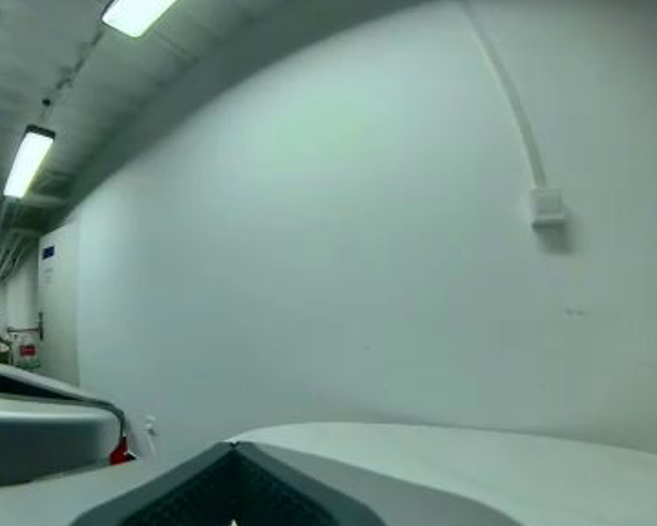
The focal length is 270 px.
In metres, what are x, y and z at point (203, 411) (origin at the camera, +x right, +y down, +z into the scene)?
(-0.546, 0.681, 1.047)

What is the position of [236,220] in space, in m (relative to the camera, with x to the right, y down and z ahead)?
(-0.370, -0.186, 1.100)

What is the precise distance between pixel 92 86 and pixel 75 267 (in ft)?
5.124

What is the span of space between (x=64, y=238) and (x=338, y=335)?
2.864 m

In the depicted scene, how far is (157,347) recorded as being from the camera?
3.996ft

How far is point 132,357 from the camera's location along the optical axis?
1311 millimetres

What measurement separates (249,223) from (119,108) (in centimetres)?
160.2

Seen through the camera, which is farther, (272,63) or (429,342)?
(272,63)

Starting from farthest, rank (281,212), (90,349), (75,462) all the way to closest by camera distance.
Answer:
(90,349) > (281,212) > (75,462)

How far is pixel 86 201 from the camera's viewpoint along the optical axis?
73.26 inches

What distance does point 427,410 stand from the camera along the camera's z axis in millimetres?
740

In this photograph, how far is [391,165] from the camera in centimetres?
88.7

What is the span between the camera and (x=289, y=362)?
0.924 meters

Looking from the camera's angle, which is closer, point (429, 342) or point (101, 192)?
point (429, 342)

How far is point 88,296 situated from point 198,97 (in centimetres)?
173.3

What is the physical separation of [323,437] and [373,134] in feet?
3.041

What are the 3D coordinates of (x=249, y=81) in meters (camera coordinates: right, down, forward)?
(-0.317, -0.866, 1.181)

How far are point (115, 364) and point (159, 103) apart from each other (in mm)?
1812

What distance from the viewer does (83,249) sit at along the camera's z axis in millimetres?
1797

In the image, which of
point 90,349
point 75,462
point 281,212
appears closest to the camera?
point 75,462

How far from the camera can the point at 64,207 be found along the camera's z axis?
2.148m

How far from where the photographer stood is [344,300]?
888 mm
